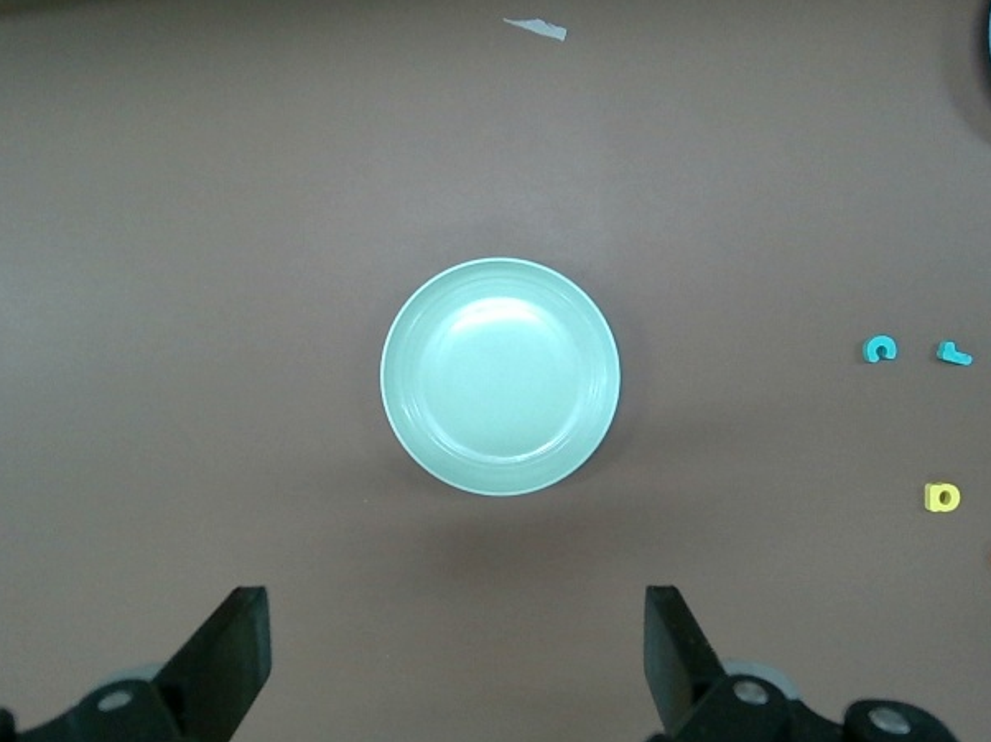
**Question:** In its own camera frame, must the tool tip rise or drop to point straight at the green plate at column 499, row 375? Reply in plain English.
**Answer:** For the jaws to point directly at the green plate, the camera frame direction is up.

**Question:** In image terms, is the green plate left of the end effector? Reply YES or NO.
**Answer:** NO

**Question:** How far must I push the gripper forward so the fingertips line up with the green plate? (Unit: millimetres) Reply in plain English.
**Answer:** The axial distance from the jaws to the green plate is 382mm.

